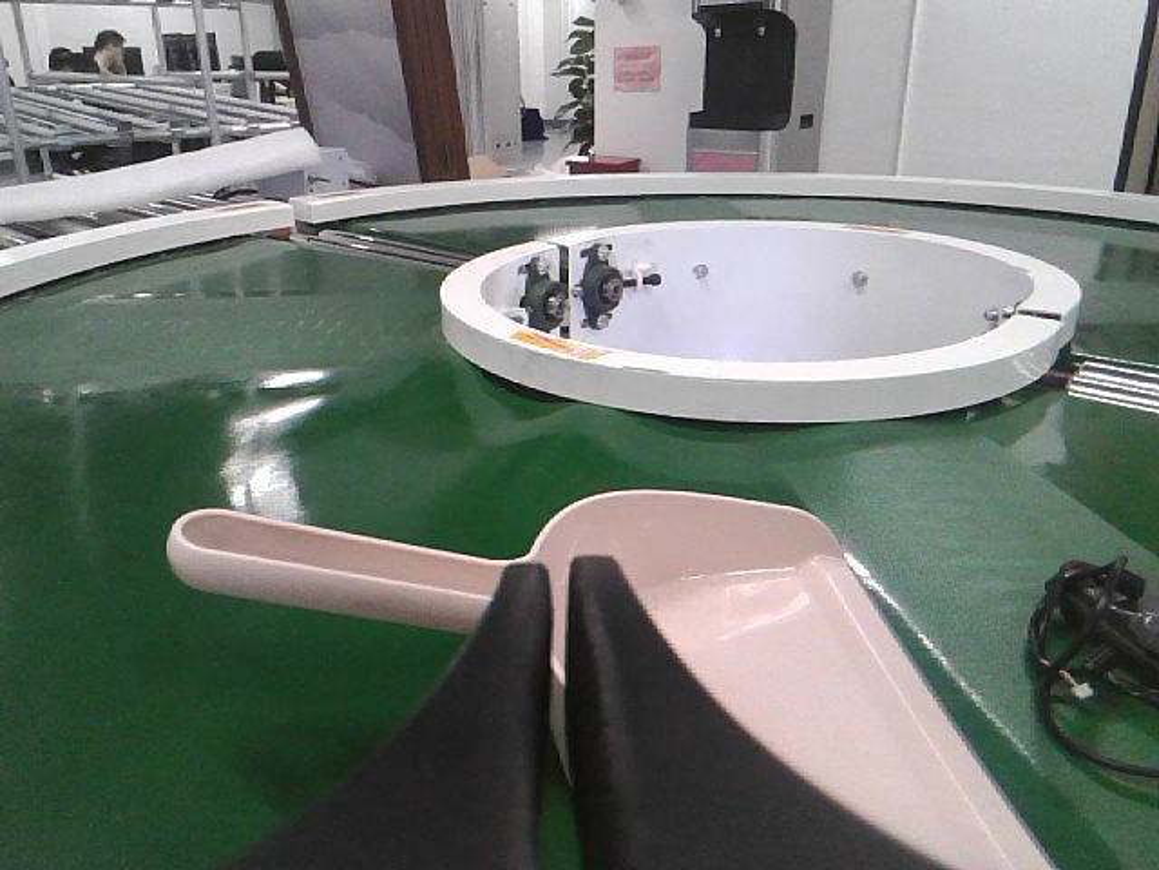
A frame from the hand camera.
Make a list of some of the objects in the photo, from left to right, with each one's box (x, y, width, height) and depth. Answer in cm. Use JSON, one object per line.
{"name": "white paper roll", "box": [0, 129, 321, 94], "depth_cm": 173.2}
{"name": "pink dustpan", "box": [168, 491, 882, 379], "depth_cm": 42.1}
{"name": "black metal part", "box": [520, 256, 49, 76], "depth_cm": 100.7}
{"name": "black metal part", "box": [580, 243, 45, 87], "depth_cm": 109.5}
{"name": "black cable bundle", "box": [1029, 556, 130, 222], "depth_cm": 38.3}

